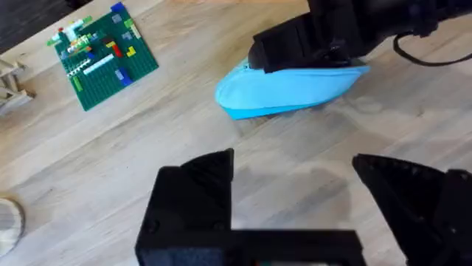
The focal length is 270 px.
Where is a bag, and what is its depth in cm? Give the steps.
Position in the image: (287, 89)
Edges: (215, 88), (341, 94)
Size in the image = √((341 - 215)² + (94 - 88)²) = 126 px
True size ≈ 19.2 cm
Distance from the camera = focal length × true size / size in the image = 270 × 19.2 / 126 = 41.1 cm
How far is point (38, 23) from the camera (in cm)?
154.7
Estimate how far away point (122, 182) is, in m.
0.468
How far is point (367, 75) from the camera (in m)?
0.457
